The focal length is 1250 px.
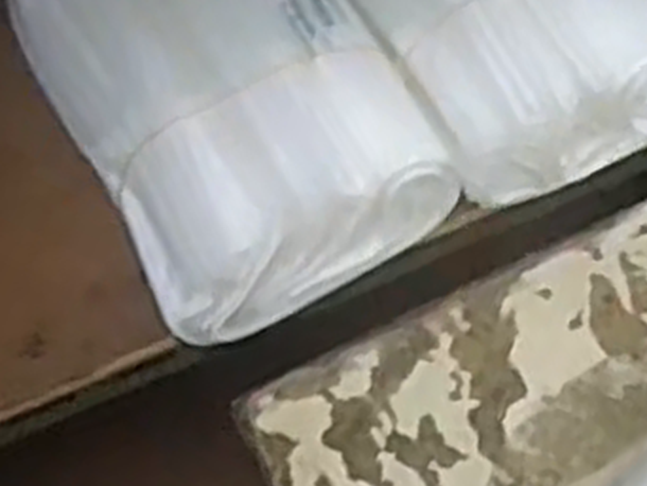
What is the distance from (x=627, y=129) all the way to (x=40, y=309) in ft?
0.962

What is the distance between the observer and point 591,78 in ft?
1.796

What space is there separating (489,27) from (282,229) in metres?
0.131

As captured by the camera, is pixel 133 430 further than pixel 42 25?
Yes

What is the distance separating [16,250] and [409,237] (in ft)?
0.624

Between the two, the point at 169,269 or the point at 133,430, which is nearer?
the point at 169,269

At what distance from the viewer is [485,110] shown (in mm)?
556

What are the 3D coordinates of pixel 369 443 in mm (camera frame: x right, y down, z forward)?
(23, 97, 618)

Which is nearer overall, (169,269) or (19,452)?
(169,269)

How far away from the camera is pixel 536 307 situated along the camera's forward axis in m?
0.642

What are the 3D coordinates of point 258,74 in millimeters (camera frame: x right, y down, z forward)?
(-28, -75, 559)

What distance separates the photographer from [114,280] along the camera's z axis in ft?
2.035

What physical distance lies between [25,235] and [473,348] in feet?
0.742

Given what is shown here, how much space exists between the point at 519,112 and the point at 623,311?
0.479ft

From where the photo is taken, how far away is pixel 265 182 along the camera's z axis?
535 mm

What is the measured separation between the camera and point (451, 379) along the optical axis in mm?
630

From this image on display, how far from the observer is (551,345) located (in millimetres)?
632

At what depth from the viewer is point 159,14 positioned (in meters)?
0.579

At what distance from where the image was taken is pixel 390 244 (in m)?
0.594

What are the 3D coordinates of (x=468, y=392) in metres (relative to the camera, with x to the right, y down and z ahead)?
(0.073, 0.075, 0.627)

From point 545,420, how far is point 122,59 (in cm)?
26.6
